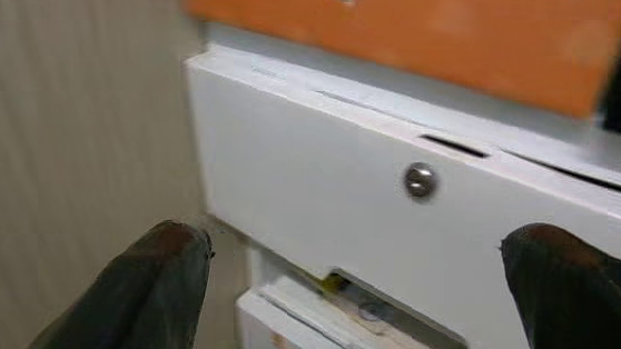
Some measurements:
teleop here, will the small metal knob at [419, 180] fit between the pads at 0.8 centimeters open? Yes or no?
no
